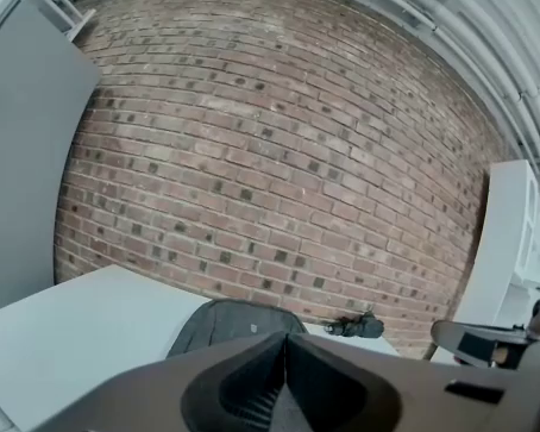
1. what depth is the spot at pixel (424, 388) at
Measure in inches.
1.1 inches
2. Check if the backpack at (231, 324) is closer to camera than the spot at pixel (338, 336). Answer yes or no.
Yes
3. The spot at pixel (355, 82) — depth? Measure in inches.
26.2 inches
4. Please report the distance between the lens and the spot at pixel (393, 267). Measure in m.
0.679 meters
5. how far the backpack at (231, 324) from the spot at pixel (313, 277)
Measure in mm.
368 millimeters
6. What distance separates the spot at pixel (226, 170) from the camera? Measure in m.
0.632 meters
